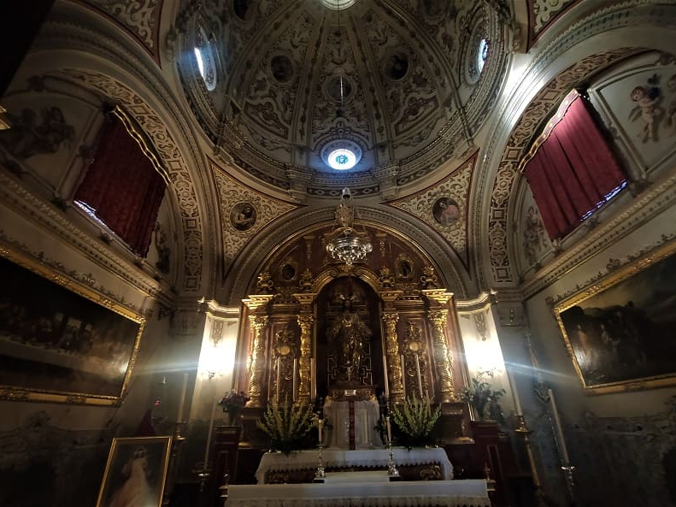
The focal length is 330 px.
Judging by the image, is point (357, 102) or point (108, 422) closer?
point (108, 422)

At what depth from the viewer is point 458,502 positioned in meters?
5.53

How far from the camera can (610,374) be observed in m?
6.83

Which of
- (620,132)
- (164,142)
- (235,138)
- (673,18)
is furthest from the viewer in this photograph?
(235,138)

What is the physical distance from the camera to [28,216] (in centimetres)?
572

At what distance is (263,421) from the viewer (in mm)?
9467

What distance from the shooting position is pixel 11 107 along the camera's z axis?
555cm

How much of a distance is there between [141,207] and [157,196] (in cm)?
71

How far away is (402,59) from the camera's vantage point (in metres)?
13.3

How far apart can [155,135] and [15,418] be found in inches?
264

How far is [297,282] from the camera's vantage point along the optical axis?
11896mm

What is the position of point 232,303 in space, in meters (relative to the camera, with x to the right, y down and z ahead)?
(-3.59, 1.70, 11.37)

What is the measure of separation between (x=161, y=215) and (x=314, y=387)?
7.03 meters

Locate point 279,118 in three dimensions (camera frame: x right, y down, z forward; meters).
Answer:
(-2.36, -5.39, 13.28)

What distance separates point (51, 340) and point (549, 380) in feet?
37.3

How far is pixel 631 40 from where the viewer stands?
572 centimetres

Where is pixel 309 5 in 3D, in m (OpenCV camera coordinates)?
(-1.09, -9.59, 12.88)

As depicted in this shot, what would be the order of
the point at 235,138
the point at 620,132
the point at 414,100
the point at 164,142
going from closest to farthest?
the point at 620,132 → the point at 164,142 → the point at 235,138 → the point at 414,100

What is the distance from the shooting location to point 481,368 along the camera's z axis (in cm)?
1013

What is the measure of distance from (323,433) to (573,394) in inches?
250

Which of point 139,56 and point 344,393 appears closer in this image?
point 139,56

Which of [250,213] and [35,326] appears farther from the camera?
[250,213]

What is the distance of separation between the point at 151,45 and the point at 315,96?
7679 millimetres
